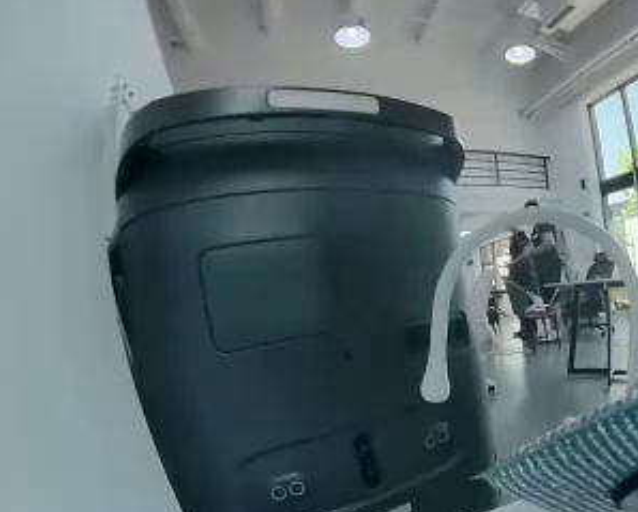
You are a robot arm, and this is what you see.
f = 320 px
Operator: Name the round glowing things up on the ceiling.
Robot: Ceiling lights
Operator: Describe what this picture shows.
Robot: A large dark plastic machine or bin-like object stands close to the camera beside a pale wall, with a white curved loop to its right and people near desks in a bright, high-ceilinged room behind.
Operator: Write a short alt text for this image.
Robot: Close view of a dark plastic object in a bright, open indoor space.
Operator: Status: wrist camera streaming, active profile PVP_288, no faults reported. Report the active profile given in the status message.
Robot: PVP_288
Operator: the depth at the spot at x=416, y=249 in m? Roughly is fine. Answer in a sentence.
Robot: The camera is separated from the spot at x=416, y=249 by 0.47 m.
Operator: From the camera, how far is the dark appliance at pixel x=287, y=315 in m? Roughly is fine. Answer in a sentence.
Robot: The estimated depth of the dark appliance at pixel x=287, y=315 from the camera is 0.42 m.
Operator: Which one is closer up, the spot at x=549, y=333 or the spot at x=313, y=500? Answer in a sentence.
Robot: Looking at the spot at x=549, y=333 and the spot at x=313, y=500, the camera sits closer to the spot at x=313, y=500.
